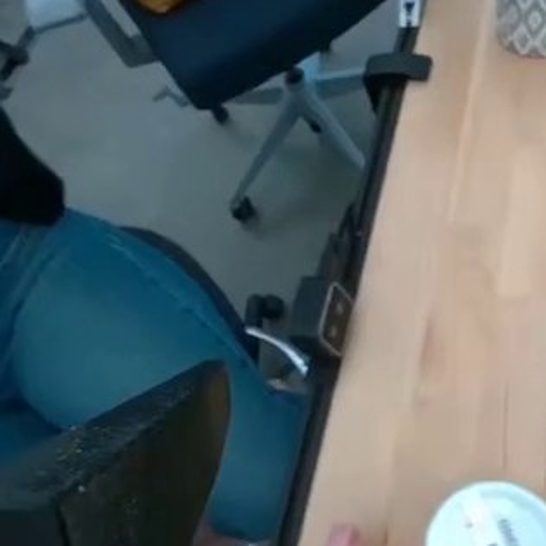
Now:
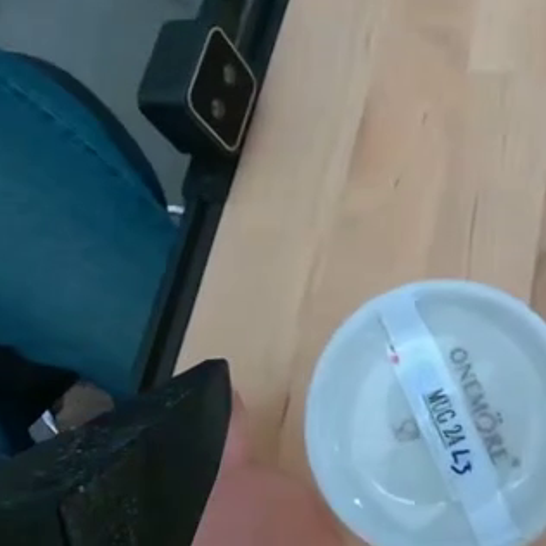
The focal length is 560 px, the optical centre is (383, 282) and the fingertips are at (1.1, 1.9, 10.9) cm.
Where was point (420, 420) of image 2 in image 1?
out of view
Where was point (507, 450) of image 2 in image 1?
out of view
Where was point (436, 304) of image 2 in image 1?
[492, 496]
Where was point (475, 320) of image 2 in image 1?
[515, 506]
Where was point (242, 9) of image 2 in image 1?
[341, 251]
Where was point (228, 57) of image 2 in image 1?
[340, 298]
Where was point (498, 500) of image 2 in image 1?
out of view
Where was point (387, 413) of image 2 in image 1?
out of view
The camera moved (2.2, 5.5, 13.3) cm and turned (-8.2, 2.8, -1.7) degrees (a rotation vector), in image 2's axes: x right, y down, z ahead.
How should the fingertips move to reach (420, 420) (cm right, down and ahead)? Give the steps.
Match in image 1: out of view, so can't triangulate
Estimated depth ≈ 12.7 cm
Right of the camera = (x - centre x) × depth / focal length = (420 - 383) × 12.7 / 560 = 0.8 cm
Down from the camera = (y - centre y) × depth / focal length = (420 - 282) × 12.7 / 560 = 3.1 cm
Offset = (right, down, depth) - fingertips = (0.8, 3.1, 12.7) - (1.1, 1.9, 10.9) = (-0.3, 1.2, 1.8) cm
Between the fingers? no
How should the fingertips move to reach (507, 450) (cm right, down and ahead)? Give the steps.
Match in image 1: out of view, so can't triangulate
Estimated depth ≈ 12.2 cm
Right of the camera = (x - centre x) × depth / focal length = (507 - 383) × 12.2 / 560 = 2.7 cm
Down from the camera = (y - centre y) × depth / focal length = (450 - 282) × 12.2 / 560 = 3.7 cm
Offset = (right, down, depth) - fingertips = (2.7, 3.7, 12.2) - (1.1, 1.9, 10.9) = (1.6, 1.8, 1.3) cm
Between the fingers? no
